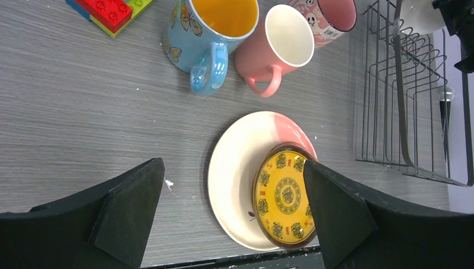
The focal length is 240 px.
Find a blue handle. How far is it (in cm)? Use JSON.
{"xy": [213, 61], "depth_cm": 25.2}
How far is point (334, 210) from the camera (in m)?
0.103
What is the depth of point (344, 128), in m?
0.490
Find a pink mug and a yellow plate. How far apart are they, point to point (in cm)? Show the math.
Pink mug: at (285, 43), depth: about 34.7 cm
Yellow plate: at (280, 204), depth: about 36.1 cm
Gap across the image: about 23.5 cm
Depth gap = 36.1 - 34.7 = 1.4 cm
Distance = sqrt(gap across the image^2 + depth gap^2) = sqrt(23.5^2 + 1.4^2) = 23.5 cm
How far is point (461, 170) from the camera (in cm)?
69.5
